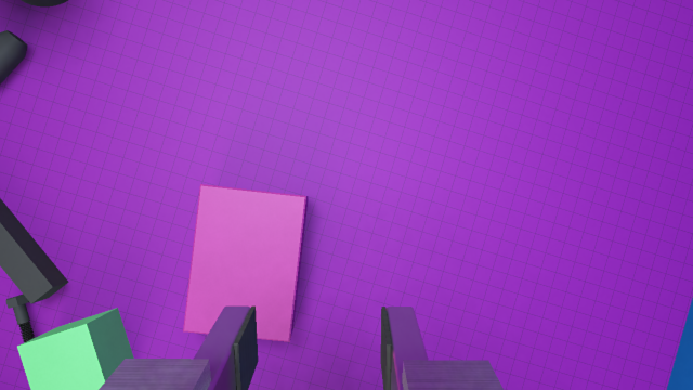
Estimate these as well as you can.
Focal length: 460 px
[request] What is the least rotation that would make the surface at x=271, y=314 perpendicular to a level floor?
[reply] Approximately 90 deg.
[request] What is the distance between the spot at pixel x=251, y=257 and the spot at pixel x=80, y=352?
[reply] Approximately 0.093 meters.
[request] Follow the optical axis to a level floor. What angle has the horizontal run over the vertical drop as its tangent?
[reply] Approximately 3 deg.
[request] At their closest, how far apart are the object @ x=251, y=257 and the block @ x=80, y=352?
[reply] Approximately 0.041 meters.
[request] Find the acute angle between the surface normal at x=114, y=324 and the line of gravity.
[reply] Approximately 90 deg.
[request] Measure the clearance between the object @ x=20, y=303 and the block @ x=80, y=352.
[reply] Approximately 0.010 meters.
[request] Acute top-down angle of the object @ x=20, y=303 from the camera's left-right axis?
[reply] Approximately 74 deg.
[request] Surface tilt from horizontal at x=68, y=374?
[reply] Approximately 0 deg.
